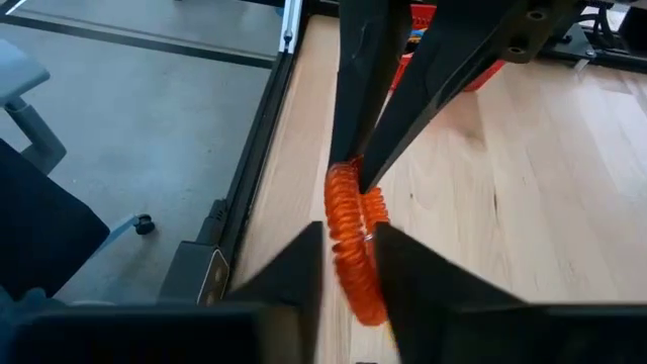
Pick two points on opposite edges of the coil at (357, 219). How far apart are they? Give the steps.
Physical span ~ 5.1 cm
Edges: (348, 161), (375, 326)
Apparent span = sqrt((375 - 348)**2 + (326 - 161)**2) = 167 px
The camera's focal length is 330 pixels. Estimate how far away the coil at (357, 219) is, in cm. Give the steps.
Depth = focal length * physical span / apparent span = 330 * 5.1 / 167 = 10.1 cm
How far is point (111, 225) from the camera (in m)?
1.127
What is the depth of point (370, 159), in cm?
10.5
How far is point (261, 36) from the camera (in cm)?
181.5
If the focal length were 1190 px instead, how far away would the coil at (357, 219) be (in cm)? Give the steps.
Depth = focal length * physical span / apparent span = 1190 * 5.1 / 167 = 36.3 cm
